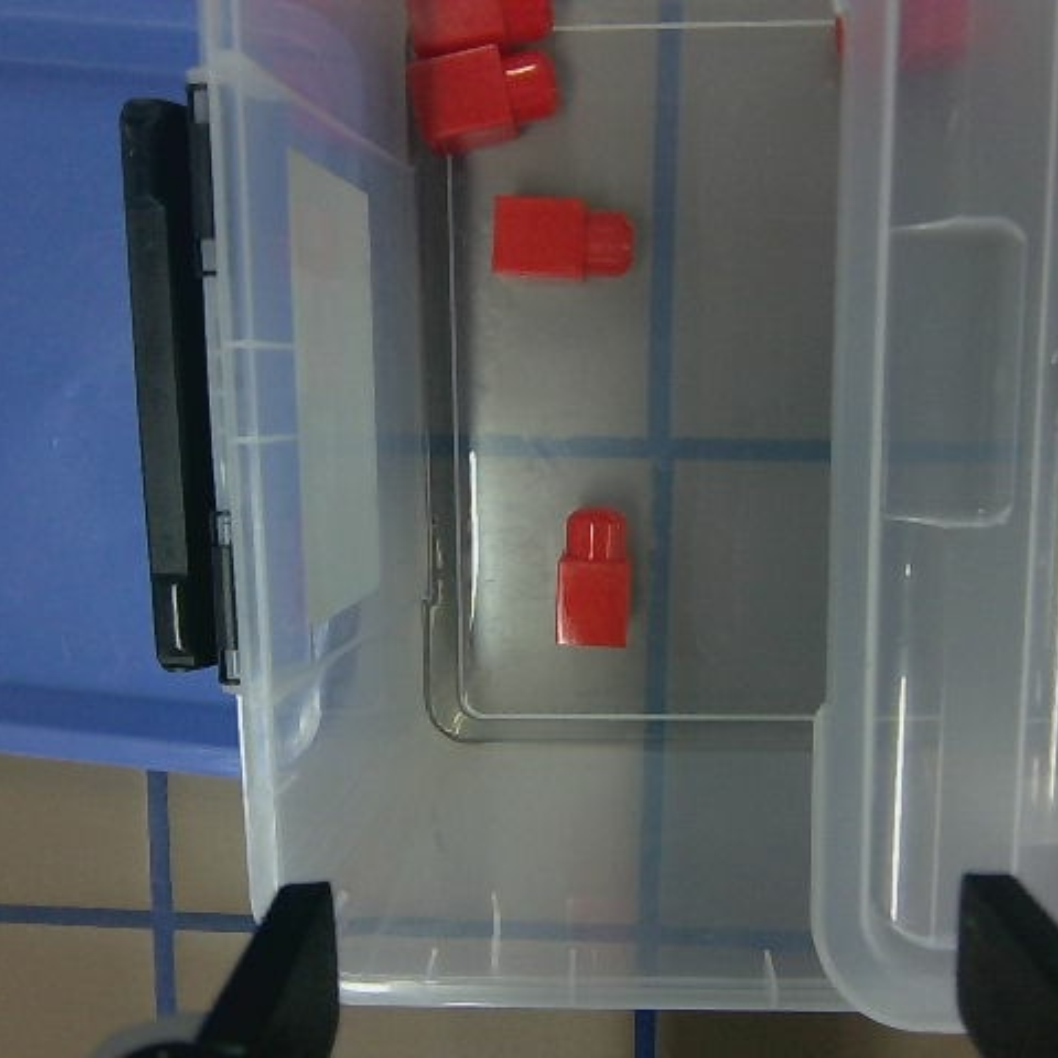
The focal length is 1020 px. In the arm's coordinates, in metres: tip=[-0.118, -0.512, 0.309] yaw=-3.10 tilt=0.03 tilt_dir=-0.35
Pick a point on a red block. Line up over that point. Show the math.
Red block: pixel (596, 578)
Spot straight below the gripper: (614, 603)
Offset right in the image ≈ -0.008 m
Offset up in the image ≈ 0.010 m
Image right, in the arm's axes = (cos(yaw), sin(yaw)) = (cos(-3.10), sin(-3.10)) = (-0.999, -0.042)
Image up, in the arm's axes = (-sin(yaw), cos(yaw)) = (0.042, -0.999)
Move = offset right * image right + offset up * image up = -0.008 * (-0.999, -0.042) + 0.010 * (0.042, -0.999) = (0.008, -0.010) m
Goal = tip + move = (-0.118, -0.512) + (0.008, -0.010) = (-0.110, -0.522) m
Length of the move = sqrt(0.008^2 + (-0.010)^2) = 0.013 m
Already lined up (within 0.02 m)? 0.013 < 0.02, so yes
